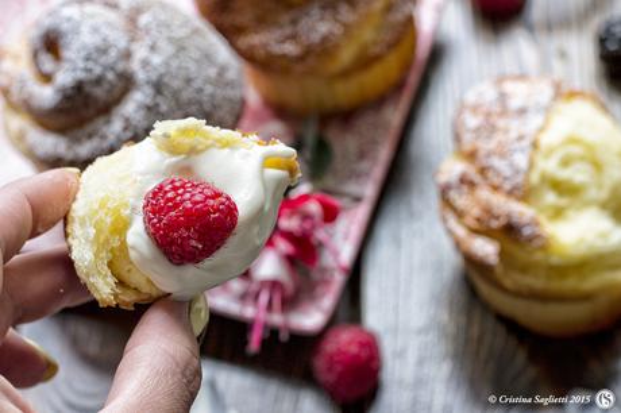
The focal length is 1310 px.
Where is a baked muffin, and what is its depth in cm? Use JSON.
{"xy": [177, 211], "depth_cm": 26.6}
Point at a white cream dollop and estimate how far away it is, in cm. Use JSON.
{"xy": [230, 180], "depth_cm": 27.8}
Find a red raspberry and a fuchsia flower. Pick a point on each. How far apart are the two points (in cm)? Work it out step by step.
Red raspberry: at (188, 219), depth ~ 26.5 cm
Fuchsia flower: at (289, 255), depth ~ 39.9 cm
Offset in the image plane ~ 2.2 cm
Depth offset = 39.9 - 26.5 = 13.4 cm
Distance = sqrt(offset in the image plane**2 + depth offset**2) = sqrt(2.2**2 + 13.4**2) = 13.6 cm
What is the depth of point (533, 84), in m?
0.39
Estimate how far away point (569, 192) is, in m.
0.36
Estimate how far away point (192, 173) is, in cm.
27.9
